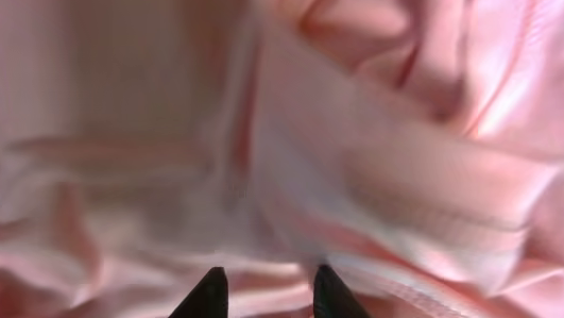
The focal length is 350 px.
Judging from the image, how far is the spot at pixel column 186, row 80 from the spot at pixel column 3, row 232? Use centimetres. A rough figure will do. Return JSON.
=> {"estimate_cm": 7}
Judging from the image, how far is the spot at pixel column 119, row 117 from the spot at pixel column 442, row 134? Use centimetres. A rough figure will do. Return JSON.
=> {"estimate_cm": 9}
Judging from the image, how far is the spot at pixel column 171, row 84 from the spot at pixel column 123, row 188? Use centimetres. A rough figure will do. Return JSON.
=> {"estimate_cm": 3}
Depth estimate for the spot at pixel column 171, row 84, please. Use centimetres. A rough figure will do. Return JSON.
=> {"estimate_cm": 9}
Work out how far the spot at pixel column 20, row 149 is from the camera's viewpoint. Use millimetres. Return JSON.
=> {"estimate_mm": 90}
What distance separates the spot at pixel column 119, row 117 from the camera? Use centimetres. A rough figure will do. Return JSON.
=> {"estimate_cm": 9}
